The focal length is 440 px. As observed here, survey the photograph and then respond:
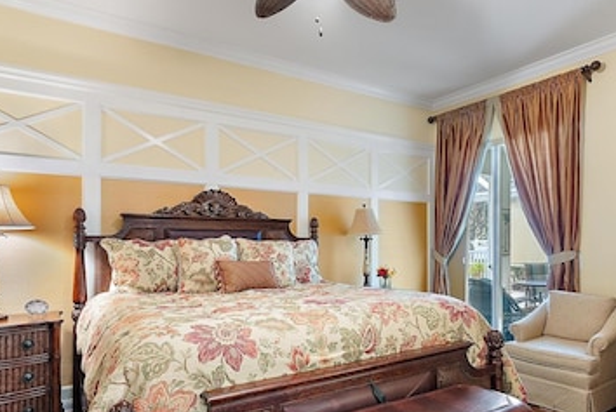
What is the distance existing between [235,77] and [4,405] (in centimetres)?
316

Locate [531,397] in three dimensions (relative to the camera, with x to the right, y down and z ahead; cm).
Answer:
(182, 156, 320)

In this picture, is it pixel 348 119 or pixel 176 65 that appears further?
pixel 348 119

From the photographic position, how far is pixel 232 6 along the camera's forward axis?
3602 mm

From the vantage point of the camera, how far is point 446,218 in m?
5.13

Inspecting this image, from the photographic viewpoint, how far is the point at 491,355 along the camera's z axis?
2.38 meters

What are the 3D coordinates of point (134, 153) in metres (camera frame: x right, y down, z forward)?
(-1.40, -0.39, 3.88)

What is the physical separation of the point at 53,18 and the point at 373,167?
315cm

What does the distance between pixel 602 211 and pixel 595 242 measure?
29 centimetres

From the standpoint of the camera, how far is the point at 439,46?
160 inches

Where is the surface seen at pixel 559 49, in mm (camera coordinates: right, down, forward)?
(2350, -1422, 4023)

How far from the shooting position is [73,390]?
11.1 feet

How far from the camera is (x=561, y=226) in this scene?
12.9 ft

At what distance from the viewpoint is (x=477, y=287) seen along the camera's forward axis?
5031mm

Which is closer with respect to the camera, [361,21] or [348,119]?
[361,21]

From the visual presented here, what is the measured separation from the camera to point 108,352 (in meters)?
1.84

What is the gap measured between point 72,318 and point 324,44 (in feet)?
10.2

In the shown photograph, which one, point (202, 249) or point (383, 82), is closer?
point (202, 249)

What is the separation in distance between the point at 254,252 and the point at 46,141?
5.73ft

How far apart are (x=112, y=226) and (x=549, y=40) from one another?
4065 mm

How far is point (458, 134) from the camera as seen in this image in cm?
510

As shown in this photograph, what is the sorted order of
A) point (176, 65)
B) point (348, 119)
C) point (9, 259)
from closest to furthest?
point (9, 259) → point (176, 65) → point (348, 119)

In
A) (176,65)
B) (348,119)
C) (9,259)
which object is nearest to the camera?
(9,259)
